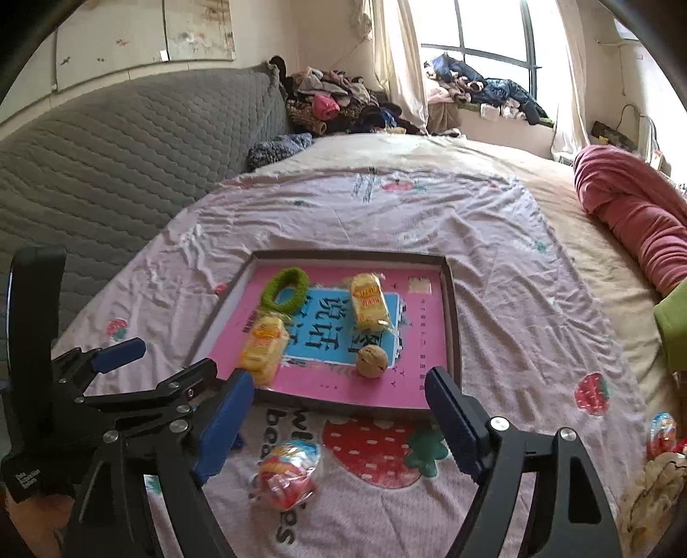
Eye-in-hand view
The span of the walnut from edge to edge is 3.3 centimeters.
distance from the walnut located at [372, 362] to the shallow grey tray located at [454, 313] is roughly 11.4 centimeters
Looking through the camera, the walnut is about 25.4 centimeters away.
